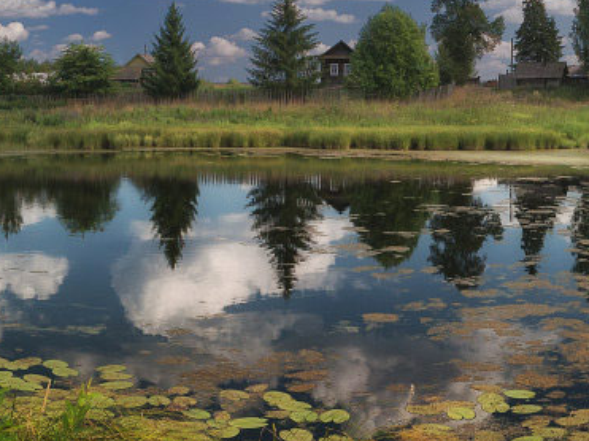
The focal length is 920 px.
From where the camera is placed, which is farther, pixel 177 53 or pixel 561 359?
pixel 177 53

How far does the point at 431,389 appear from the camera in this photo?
6730mm

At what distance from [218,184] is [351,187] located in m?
2.81

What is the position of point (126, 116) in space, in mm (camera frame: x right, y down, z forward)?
(-7570, -4602, 40205)

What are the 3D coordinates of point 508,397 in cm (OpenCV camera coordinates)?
(130, 113, 665)

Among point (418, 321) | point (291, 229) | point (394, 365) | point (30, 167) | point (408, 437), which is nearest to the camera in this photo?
point (408, 437)

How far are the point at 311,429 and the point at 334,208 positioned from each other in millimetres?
10792

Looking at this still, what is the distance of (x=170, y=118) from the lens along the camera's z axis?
38.9 metres

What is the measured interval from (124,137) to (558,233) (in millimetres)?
20759

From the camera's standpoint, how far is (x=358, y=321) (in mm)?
8548

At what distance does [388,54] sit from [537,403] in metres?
49.4

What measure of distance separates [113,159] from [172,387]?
21509mm

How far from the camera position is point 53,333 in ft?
25.0

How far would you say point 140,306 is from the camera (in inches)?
346

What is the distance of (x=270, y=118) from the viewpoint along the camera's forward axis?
39.4m

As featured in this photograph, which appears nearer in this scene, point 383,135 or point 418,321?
point 418,321

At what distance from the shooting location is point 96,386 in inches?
246

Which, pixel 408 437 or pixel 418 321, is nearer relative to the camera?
pixel 408 437

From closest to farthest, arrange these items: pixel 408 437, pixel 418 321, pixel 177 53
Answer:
pixel 408 437 < pixel 418 321 < pixel 177 53

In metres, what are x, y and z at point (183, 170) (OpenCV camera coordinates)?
(-2.94, -1.28, 23.52)

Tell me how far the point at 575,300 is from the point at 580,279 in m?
1.08

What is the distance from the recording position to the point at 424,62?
56.4 meters

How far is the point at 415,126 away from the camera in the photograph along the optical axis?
35.2m
